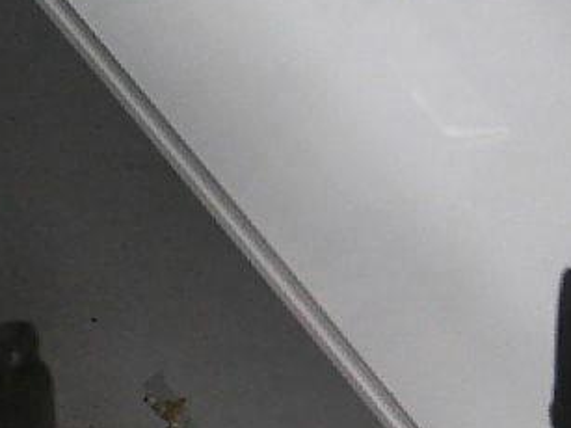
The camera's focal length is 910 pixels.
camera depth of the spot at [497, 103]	0.357 meters
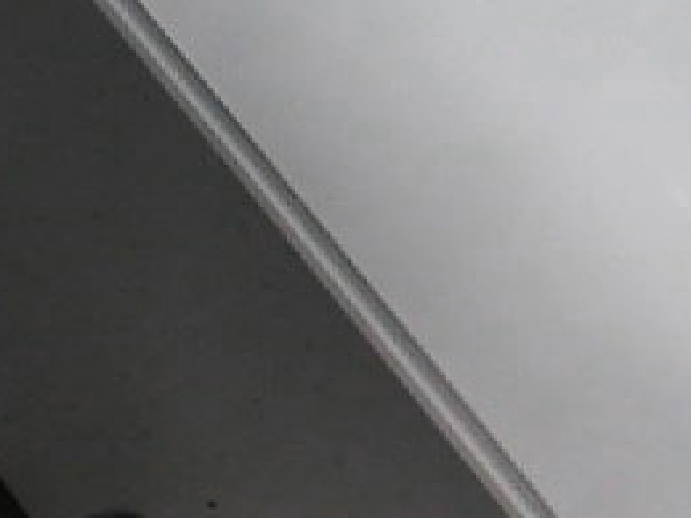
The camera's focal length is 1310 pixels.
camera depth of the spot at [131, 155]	1.208 meters
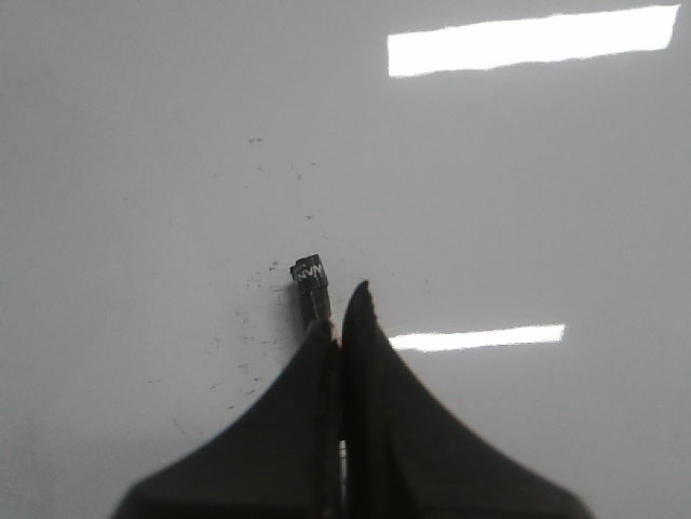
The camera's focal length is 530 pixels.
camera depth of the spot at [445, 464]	0.066 meters
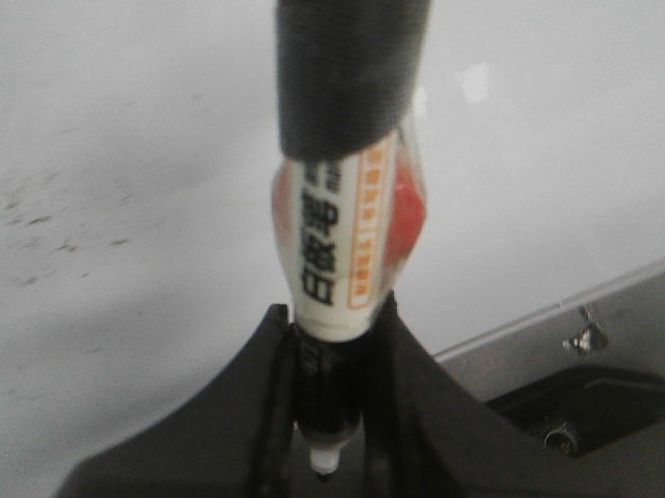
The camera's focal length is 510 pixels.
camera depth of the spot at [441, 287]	0.317 meters
